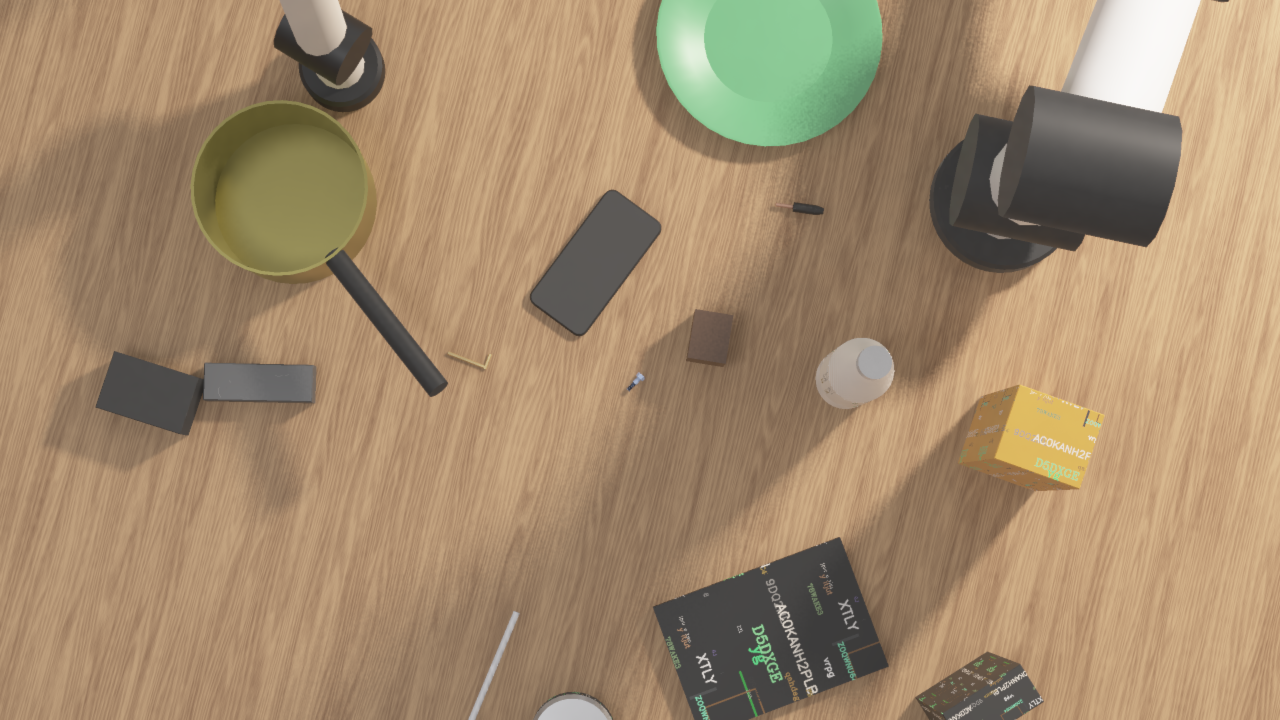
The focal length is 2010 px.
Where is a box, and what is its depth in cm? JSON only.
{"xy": [982, 692], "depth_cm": 183.4}
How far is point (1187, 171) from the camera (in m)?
2.039
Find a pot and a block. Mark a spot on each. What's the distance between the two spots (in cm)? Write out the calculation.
Pot: at (297, 209), depth ≈ 202.1 cm
Block: at (259, 383), depth ≈ 198.8 cm
Difference in the image plane ≈ 17.7 cm
Depth difference = 202.1 − 198.8 = 3.3 cm
Total distance = √(difference in the image plane² + depth difference²) = √(17.7² + 3.3²) = 18.0 cm
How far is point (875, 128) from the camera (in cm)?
203.9
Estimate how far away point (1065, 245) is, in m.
1.894
